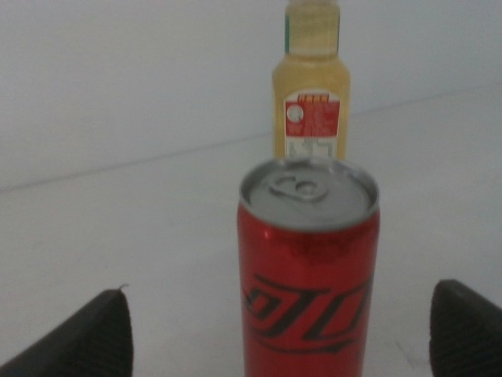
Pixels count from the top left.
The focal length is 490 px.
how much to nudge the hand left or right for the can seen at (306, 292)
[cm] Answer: right 1.0
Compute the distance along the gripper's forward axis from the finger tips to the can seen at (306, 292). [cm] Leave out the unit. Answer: 4.7
